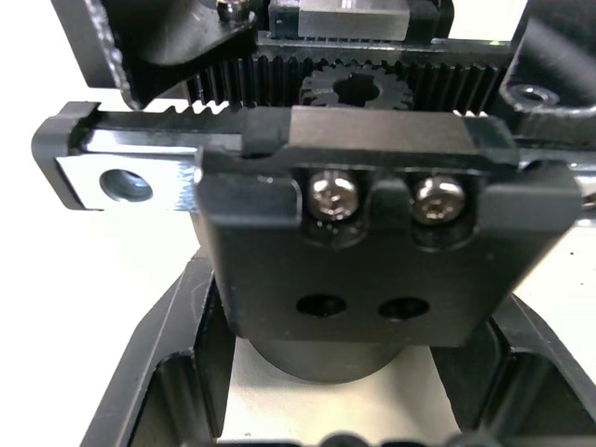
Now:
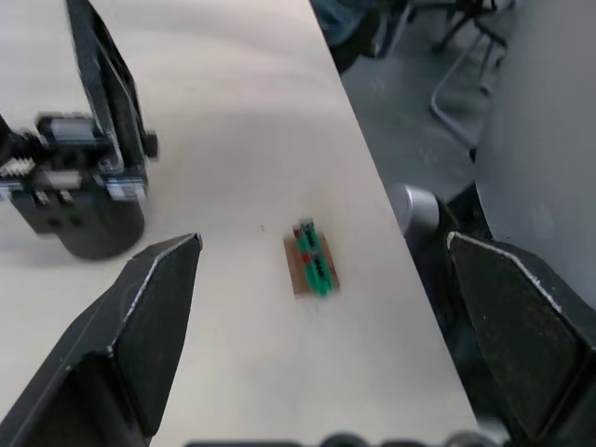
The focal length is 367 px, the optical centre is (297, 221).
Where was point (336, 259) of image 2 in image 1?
out of view
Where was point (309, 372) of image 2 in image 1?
out of view
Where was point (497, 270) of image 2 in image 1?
on the gripper
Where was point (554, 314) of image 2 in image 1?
on the gripper
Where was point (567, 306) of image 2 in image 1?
on the gripper
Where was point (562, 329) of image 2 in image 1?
on the gripper
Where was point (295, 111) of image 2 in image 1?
out of view
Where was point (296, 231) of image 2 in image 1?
out of view
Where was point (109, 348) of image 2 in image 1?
on the gripper
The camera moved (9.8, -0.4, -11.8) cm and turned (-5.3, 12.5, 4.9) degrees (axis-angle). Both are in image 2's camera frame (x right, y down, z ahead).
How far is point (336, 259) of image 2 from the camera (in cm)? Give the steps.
In image 1: out of view, so can't triangulate
Depth: about 23.0 cm
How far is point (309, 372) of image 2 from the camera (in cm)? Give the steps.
In image 1: out of view, so can't triangulate
Depth: about 18.9 cm
